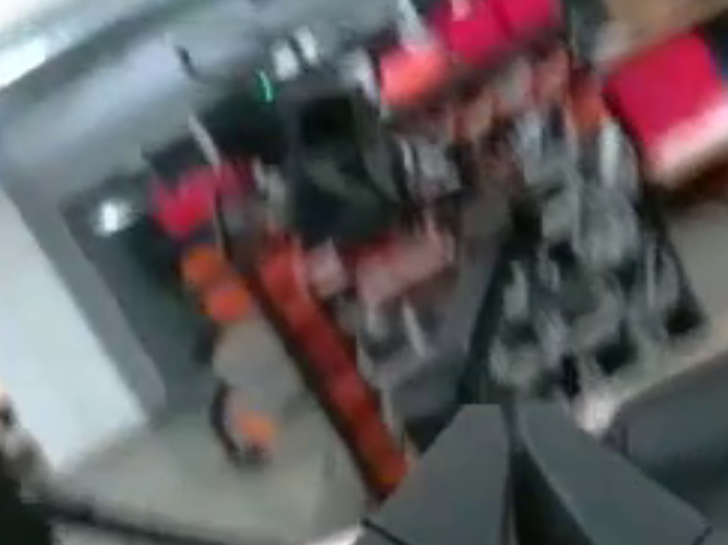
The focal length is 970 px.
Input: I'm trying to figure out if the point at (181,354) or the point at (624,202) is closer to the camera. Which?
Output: point at (624,202)
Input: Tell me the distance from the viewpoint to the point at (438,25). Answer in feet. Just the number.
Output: 7.7
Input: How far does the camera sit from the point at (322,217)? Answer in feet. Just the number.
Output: 2.1
